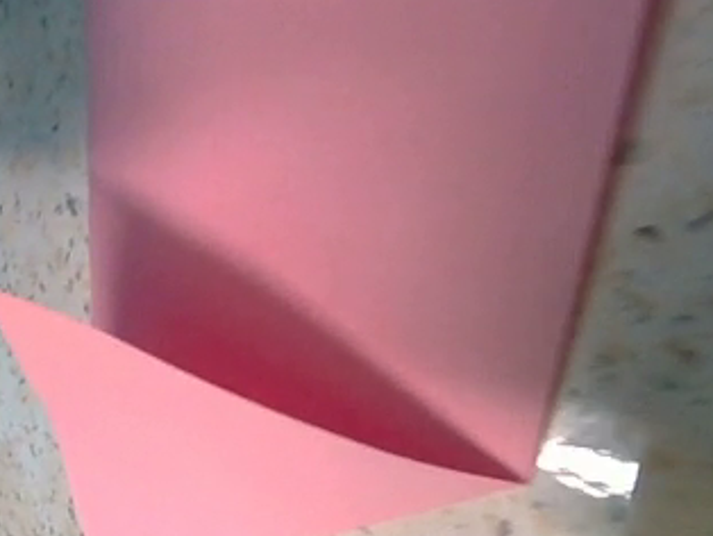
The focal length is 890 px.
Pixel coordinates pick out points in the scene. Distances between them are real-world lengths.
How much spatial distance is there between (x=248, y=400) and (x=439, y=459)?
4.0cm

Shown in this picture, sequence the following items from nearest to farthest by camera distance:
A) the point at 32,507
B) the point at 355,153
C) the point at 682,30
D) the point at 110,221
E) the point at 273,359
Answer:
1. the point at 682,30
2. the point at 355,153
3. the point at 273,359
4. the point at 110,221
5. the point at 32,507

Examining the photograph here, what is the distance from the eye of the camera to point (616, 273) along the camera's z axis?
0.309ft

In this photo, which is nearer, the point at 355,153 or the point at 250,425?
the point at 355,153

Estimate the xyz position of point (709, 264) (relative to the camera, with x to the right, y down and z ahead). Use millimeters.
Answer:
(33, 0, 87)

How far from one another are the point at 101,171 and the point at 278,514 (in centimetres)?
7.2

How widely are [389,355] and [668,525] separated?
0.041 meters

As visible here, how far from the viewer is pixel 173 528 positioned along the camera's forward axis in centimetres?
17.3

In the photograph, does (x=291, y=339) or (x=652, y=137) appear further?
(x=291, y=339)

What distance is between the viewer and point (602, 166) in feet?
0.305

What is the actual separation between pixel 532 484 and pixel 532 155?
0.128 ft

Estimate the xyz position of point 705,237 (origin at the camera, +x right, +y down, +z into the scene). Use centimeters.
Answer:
(3.3, -0.3, 8.7)

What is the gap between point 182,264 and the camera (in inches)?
6.01

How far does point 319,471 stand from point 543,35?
7.3 cm

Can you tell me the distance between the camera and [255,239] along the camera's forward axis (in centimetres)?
13.7

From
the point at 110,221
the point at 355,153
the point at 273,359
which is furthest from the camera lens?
the point at 110,221

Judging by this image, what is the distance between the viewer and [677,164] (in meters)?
0.088

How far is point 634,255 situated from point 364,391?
46mm

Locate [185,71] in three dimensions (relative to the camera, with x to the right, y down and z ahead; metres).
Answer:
(-0.028, -0.031, 0.142)

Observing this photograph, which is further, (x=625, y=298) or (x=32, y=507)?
(x=32, y=507)

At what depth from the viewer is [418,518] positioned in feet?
0.401

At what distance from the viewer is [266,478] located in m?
0.146

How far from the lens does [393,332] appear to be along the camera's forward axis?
11.9cm
